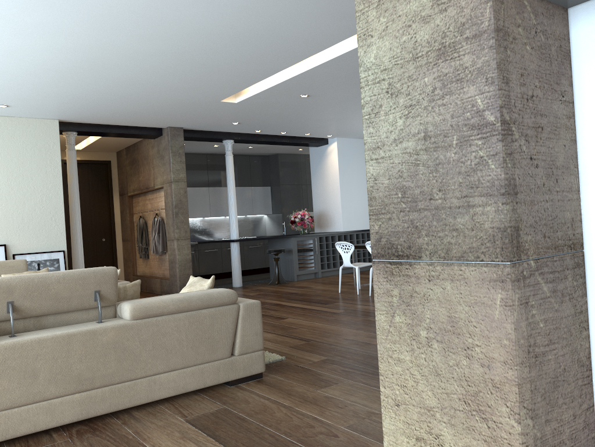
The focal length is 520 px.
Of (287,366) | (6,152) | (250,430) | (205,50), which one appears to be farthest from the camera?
(6,152)

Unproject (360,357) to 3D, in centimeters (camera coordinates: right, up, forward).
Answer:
(53, -112, 430)

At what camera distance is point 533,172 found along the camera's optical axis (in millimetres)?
1419

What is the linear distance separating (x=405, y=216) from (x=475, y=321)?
1.25ft

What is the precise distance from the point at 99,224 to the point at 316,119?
536cm

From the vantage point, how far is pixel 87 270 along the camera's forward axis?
10.9 feet

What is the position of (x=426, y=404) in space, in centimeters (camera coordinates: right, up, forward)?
(40, -55, 158)

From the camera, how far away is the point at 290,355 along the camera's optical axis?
4.53 meters

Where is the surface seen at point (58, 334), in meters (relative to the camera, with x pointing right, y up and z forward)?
(-1.42, -0.66, 3.06)

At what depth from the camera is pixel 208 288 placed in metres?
4.16

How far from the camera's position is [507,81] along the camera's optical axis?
1.36 metres

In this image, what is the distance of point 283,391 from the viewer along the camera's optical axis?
11.6ft

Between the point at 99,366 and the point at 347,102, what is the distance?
5.96 metres

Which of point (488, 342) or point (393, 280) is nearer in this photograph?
point (488, 342)

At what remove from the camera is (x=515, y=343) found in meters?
1.34

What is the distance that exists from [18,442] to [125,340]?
78cm

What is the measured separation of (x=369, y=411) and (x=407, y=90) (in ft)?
7.04

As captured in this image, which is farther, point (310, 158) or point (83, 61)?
point (310, 158)

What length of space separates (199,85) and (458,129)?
18.4ft

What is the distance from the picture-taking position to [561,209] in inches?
59.1

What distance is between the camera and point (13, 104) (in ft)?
22.6

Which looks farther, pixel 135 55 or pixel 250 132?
pixel 250 132

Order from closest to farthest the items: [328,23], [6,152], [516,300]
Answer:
[516,300]
[328,23]
[6,152]
